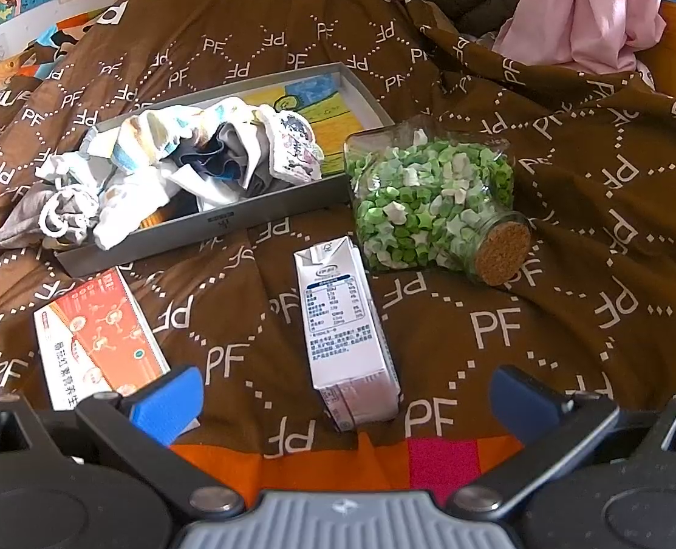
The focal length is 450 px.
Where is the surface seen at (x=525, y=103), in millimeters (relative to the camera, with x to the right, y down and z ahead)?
(185, -169, 396)

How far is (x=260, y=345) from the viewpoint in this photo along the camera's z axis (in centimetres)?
29.3

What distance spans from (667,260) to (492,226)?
0.118 metres

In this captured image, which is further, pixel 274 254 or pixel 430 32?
pixel 430 32

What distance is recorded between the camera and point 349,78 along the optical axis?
1.798 ft

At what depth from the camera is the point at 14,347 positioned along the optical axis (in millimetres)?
293

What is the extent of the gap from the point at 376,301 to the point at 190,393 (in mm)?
198

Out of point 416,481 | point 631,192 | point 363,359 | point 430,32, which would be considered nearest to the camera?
point 416,481

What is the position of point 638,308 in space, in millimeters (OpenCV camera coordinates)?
(178, 21, 223)

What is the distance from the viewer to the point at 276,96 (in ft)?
1.853

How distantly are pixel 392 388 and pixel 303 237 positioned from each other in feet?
0.600

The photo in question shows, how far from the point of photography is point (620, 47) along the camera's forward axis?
342mm

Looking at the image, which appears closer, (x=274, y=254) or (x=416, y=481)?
(x=416, y=481)

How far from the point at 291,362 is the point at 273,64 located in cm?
47.2

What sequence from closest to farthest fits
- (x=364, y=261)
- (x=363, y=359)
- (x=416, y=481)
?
(x=416, y=481)
(x=363, y=359)
(x=364, y=261)

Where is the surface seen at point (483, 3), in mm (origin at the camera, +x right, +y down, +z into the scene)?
(240, -448, 622)

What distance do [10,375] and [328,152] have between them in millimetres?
381

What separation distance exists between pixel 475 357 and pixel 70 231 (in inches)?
13.34

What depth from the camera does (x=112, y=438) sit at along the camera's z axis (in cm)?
6.8

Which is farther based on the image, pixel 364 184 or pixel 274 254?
pixel 274 254

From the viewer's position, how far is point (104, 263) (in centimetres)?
38.5

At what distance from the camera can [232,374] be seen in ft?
0.913

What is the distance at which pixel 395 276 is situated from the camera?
0.324 metres
